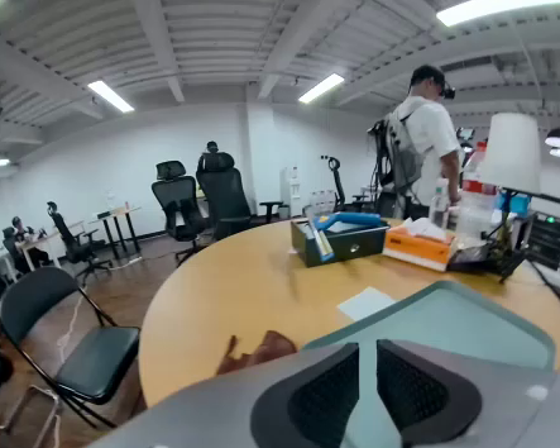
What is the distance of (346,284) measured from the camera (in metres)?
0.343

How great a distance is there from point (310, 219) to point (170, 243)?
346.4 centimetres

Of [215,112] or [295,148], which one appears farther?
[295,148]

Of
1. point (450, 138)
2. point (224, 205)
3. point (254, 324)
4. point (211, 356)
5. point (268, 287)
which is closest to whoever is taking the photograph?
point (211, 356)

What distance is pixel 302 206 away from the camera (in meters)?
4.553

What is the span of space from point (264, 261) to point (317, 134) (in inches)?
183.78

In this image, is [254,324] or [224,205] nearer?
[254,324]

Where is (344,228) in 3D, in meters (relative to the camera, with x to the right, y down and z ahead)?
(0.162, 0.009, 0.461)

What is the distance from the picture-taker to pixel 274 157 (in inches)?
165.65

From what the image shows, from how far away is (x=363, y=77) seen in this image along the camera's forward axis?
3.186m

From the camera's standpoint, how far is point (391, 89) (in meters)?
3.433

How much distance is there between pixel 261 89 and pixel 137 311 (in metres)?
4.120

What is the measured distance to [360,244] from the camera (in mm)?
436

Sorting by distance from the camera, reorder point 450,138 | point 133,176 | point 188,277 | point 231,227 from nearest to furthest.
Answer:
point 188,277
point 450,138
point 231,227
point 133,176

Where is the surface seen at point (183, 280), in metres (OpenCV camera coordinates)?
(-0.231, 0.128, 0.421)

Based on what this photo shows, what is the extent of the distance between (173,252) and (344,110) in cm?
505.9

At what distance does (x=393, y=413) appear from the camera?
0.054 m

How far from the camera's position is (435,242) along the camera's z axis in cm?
33.2

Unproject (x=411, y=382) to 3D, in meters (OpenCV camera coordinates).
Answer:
(0.051, 0.062, 0.049)

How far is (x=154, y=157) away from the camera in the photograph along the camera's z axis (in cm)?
340.8

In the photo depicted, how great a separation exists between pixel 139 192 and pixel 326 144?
4.258m

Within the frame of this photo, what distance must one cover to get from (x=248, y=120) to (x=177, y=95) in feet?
4.808

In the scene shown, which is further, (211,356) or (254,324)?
(254,324)
